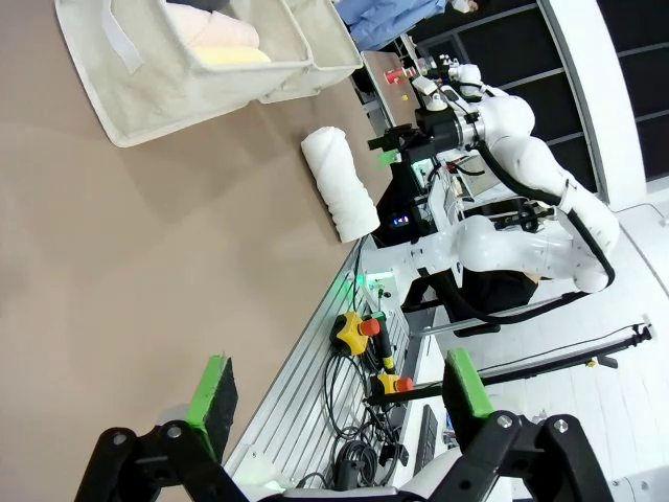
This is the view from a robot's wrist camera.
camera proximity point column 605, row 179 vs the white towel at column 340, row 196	The white towel at column 340, row 196.
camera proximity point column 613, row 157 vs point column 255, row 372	Point column 255, row 372.
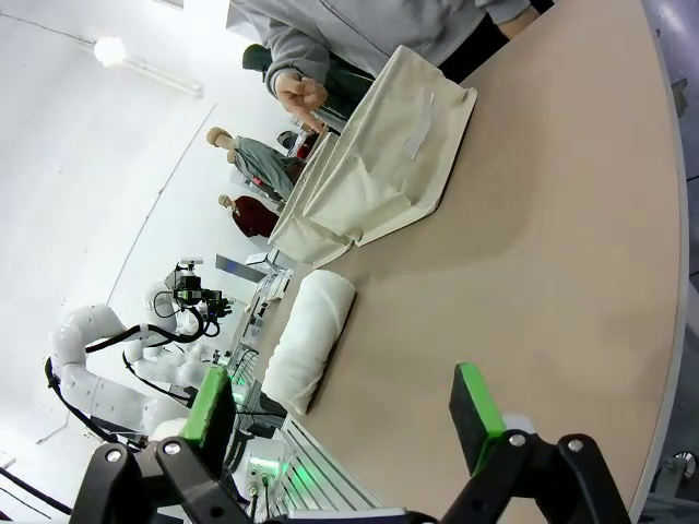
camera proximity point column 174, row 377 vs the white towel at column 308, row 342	The white towel at column 308, row 342.
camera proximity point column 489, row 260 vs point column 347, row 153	Point column 489, row 260.
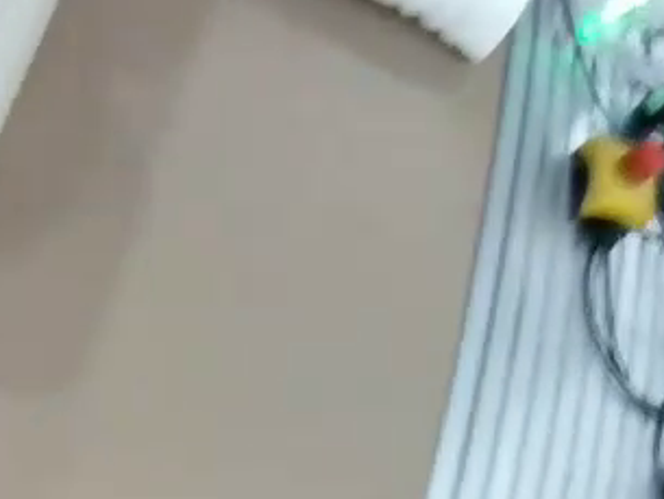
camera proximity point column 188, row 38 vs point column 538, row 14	Point column 188, row 38.
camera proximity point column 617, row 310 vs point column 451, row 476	Point column 451, row 476.
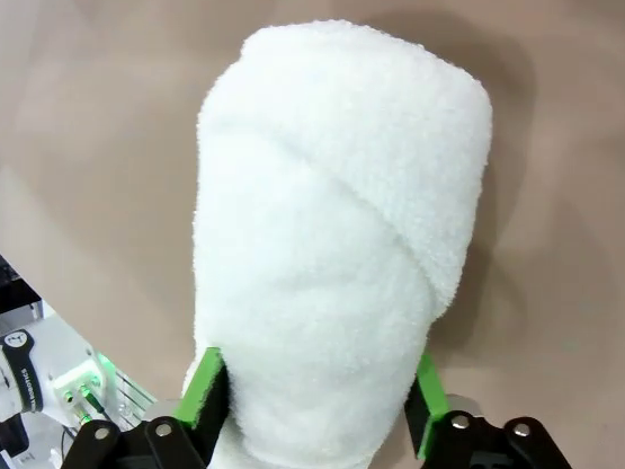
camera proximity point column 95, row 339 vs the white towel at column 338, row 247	The white towel at column 338, row 247.
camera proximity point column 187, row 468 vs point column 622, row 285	Point column 187, row 468.
